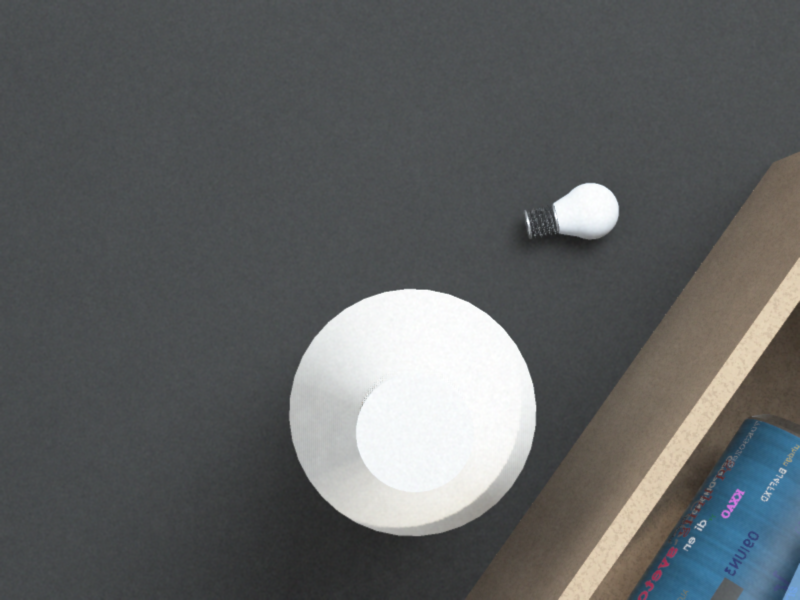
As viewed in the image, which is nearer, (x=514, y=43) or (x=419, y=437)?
(x=419, y=437)

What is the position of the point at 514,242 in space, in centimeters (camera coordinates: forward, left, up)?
(84.2, -4.5, 2.3)

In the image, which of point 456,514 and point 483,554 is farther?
point 483,554

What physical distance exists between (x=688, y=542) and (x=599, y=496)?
0.085 meters

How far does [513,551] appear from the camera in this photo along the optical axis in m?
0.796

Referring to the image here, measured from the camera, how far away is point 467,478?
2.041ft

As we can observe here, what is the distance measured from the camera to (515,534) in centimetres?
82.6

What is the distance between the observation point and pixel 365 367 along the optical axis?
614 mm

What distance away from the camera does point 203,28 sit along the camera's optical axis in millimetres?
842

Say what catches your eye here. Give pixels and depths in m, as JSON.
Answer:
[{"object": "bottle", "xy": [412, 412], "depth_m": 0.540}]

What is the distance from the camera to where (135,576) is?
2.757ft

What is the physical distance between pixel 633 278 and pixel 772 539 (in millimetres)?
143

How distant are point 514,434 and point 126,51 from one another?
28.4cm

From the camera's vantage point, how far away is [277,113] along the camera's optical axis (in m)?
0.842

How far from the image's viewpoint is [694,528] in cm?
75.5

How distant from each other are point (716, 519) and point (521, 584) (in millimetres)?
81

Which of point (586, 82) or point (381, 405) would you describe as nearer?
point (381, 405)

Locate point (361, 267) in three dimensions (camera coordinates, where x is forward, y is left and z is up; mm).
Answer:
(841, 15, 13)
